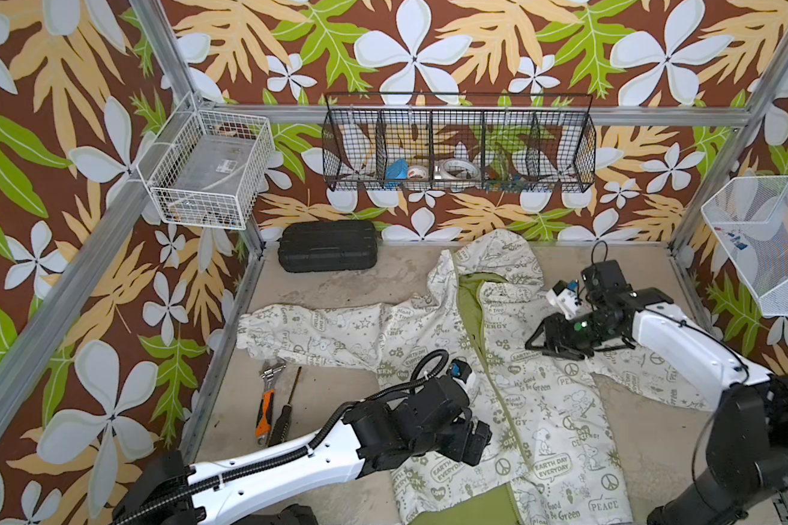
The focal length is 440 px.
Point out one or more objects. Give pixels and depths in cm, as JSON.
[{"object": "blue object in basket", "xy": [400, 170], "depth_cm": 94.4}, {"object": "black wire shelf basket", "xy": [395, 141], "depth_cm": 97.7}, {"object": "larger tape roll", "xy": [458, 169], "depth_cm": 100.2}, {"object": "white wire basket", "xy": [211, 170], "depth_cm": 87.3}, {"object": "black plastic case", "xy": [304, 246], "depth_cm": 116.1}]
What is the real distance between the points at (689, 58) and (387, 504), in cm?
105.1
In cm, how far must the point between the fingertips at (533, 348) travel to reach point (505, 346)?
15.6
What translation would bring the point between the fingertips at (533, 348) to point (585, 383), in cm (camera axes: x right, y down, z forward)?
12.8, 8.6, 7.7
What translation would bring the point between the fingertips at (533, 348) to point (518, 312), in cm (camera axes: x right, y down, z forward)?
0.3, -6.2, 19.9
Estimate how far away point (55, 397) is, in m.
0.609
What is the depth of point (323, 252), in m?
1.128
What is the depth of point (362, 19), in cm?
82.0
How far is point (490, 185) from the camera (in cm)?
95.7
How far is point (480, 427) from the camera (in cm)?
69.4
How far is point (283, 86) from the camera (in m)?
0.924
